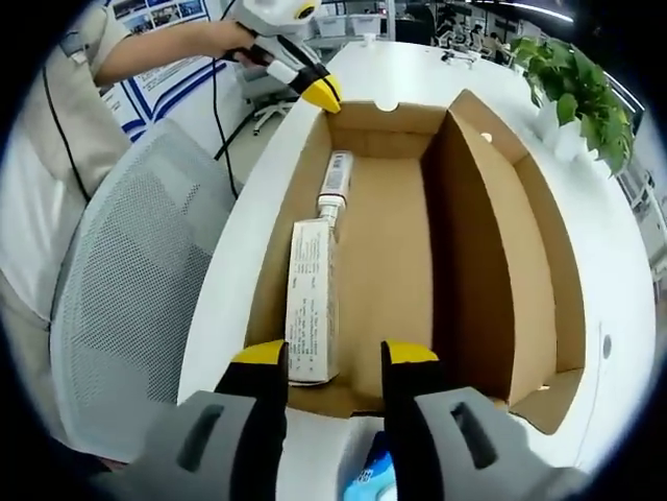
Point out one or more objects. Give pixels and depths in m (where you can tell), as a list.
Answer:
- carton (311, 303): 0.135 m
- tube (335, 183): 0.232 m
- blue packet (373, 475)
- open box (469, 251): 0.159 m

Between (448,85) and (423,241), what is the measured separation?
56.9 centimetres

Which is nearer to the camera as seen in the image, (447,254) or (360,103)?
(447,254)

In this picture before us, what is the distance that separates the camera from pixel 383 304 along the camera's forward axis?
192 mm

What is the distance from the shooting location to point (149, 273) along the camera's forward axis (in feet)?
0.642

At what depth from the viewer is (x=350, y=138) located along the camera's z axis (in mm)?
262

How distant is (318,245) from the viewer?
0.158m

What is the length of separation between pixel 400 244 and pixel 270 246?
0.136m

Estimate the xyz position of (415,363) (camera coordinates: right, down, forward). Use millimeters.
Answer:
(36, 51, 82)

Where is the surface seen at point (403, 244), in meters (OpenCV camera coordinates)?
(0.072, -0.002, 0.219)

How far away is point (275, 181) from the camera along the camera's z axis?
29.3 centimetres

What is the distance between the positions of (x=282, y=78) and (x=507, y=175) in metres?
0.278

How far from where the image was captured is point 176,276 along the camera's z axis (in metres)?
0.229

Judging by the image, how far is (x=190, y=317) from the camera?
235 mm

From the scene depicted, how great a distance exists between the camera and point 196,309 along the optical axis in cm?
21.2

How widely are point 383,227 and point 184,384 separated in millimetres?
289

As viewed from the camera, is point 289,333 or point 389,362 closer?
point 389,362
